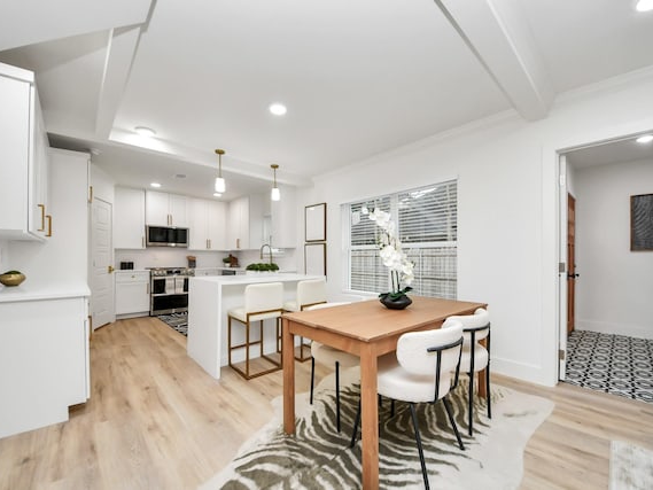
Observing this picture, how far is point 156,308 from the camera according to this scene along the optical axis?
221 inches

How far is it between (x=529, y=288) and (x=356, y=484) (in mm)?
2223

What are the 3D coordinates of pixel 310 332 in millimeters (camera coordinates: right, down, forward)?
(-97, 532, 1850)

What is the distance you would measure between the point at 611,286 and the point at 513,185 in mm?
2922

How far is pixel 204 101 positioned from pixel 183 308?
450 centimetres

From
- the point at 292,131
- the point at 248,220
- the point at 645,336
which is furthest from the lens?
the point at 248,220

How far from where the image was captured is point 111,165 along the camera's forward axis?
4.17 metres

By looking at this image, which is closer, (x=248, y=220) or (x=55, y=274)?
(x=55, y=274)

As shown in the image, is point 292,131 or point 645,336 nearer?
point 292,131

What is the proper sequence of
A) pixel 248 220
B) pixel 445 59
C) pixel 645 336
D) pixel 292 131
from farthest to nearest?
pixel 248 220, pixel 645 336, pixel 292 131, pixel 445 59

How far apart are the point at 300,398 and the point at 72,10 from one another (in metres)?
2.67

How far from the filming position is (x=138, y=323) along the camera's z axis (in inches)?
200

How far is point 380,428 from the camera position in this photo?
1.99 m

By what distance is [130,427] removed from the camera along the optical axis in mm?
2049

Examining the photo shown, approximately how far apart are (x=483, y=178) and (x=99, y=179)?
16.6 ft

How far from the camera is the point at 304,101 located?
2.65m

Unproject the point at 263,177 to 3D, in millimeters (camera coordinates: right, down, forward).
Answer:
(-976, -1052, 4717)

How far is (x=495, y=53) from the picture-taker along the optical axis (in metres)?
1.73

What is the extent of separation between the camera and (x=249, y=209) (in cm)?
620

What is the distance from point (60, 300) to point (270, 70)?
7.18 ft

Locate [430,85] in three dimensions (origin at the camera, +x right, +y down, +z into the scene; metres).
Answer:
(0.83, -1.27, 2.39)

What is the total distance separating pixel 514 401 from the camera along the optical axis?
2327mm

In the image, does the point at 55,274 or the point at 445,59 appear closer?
the point at 445,59
